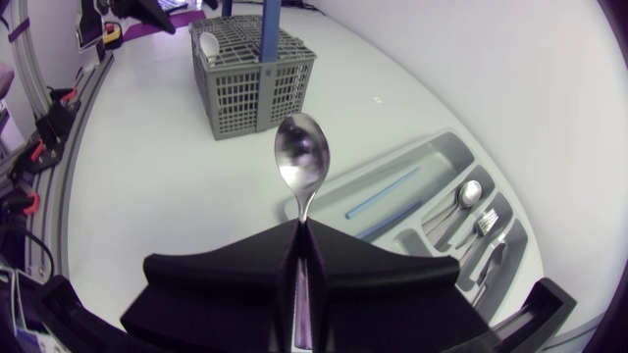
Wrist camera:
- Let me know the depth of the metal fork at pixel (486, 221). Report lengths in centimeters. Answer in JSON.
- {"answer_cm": 28.9}
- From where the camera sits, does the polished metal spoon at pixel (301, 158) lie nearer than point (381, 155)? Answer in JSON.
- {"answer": true}
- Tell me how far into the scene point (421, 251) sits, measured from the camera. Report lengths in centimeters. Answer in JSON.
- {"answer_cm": 21.9}
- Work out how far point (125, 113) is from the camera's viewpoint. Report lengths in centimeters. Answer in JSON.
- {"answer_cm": 30.5}
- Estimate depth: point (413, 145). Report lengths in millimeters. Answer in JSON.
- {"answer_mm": 304}
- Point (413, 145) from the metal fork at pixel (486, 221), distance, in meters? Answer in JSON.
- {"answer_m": 0.204}
